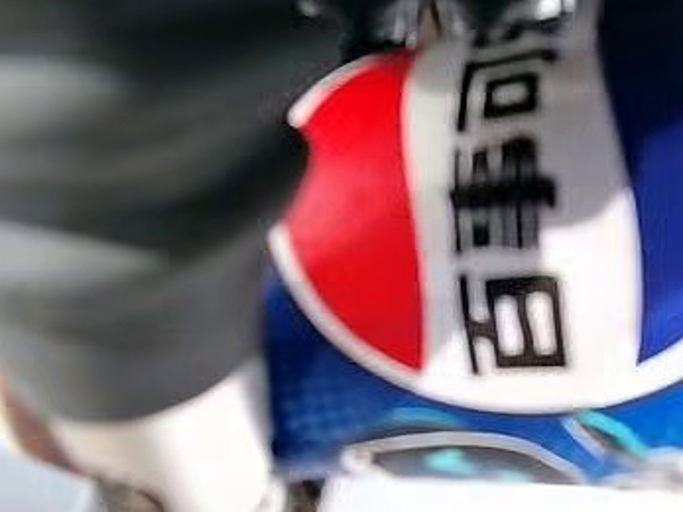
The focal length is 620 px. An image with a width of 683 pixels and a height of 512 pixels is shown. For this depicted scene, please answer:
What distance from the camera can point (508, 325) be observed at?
64 mm

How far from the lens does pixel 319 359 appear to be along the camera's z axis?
0.257 feet

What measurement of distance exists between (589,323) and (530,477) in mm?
23

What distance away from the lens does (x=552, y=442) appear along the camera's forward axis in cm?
6.6

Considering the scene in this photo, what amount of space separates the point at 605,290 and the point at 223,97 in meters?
0.04

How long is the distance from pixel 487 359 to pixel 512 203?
1.7 cm

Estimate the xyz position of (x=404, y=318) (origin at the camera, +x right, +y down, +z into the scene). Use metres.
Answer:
(0.007, 0.007, 0.072)

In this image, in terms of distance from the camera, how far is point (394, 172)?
0.243ft

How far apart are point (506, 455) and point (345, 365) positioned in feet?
0.07

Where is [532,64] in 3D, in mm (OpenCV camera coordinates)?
(21, -20, 69)

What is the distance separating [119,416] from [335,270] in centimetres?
3.0

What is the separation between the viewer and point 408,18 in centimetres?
8.9

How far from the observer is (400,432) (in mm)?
75

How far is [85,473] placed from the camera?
0.269ft

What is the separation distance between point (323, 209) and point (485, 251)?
0.86 inches

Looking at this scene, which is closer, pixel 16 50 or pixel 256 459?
pixel 16 50

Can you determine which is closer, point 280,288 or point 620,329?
point 620,329

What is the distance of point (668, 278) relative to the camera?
0.06 meters

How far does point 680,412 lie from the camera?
0.192 ft

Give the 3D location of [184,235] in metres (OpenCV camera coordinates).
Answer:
(-0.013, -0.002, 0.053)

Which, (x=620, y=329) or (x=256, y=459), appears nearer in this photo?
(x=620, y=329)
